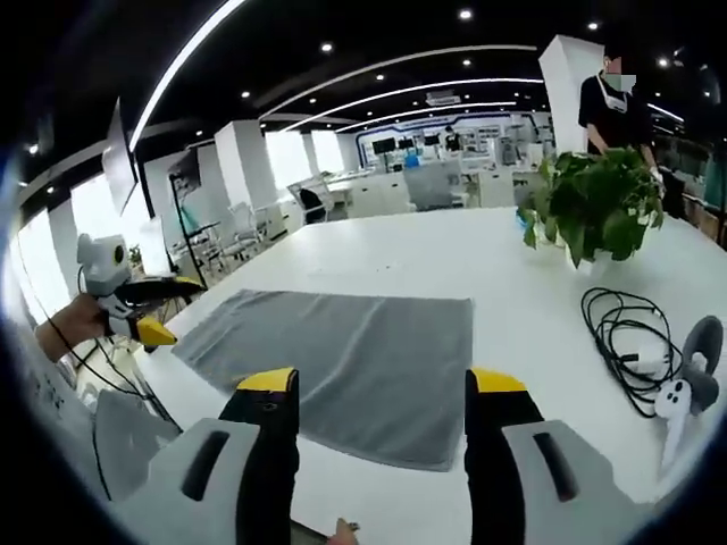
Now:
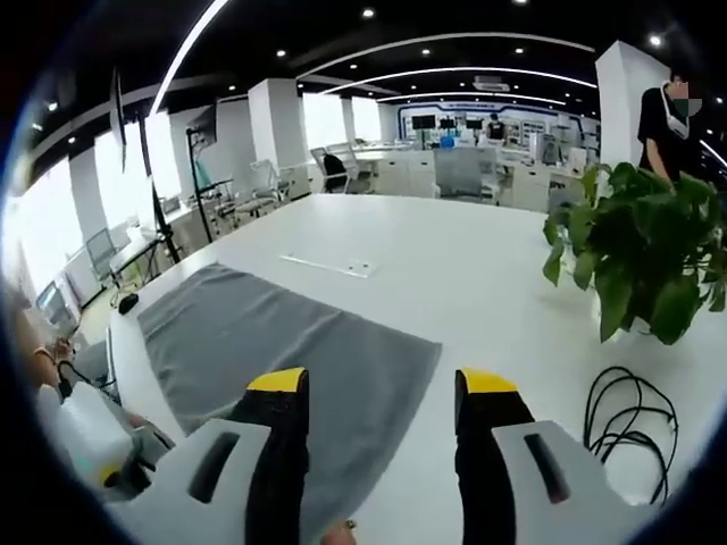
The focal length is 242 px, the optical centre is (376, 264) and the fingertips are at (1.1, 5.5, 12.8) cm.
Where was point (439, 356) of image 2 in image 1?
[471, 307]
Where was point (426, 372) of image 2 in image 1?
[468, 321]
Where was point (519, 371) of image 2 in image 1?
[526, 311]
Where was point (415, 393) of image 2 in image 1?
[466, 337]
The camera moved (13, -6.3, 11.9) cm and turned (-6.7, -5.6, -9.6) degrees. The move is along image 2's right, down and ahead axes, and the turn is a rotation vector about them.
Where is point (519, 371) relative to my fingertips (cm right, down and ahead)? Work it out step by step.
In image 1: (526, 311)
Lens distortion: too large to triangulate
Depth by eye ≈ 26.0 cm
Right of the camera ≈ 19.3 cm
Down from the camera ≈ 14.5 cm
Offset = (right, down, depth) − fingertips = (19.3, 14.5, 26.0) − (1.1, 5.5, 12.8) = (18.2, 9.0, 13.2) cm
Would closing now pinch that exact spot? no
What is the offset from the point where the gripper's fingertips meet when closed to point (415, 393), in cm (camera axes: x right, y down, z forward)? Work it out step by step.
In image 1: (466, 337)
Lens distortion: too large to triangulate
Depth by eye ≈ 26.2 cm
Right of the camera ≈ 4.7 cm
Down from the camera ≈ 15.7 cm
Offset = (right, down, depth) − fingertips = (4.7, 15.7, 26.2) − (1.1, 5.5, 12.8) = (3.6, 10.2, 13.4) cm
Would closing now pinch that exact spot? no
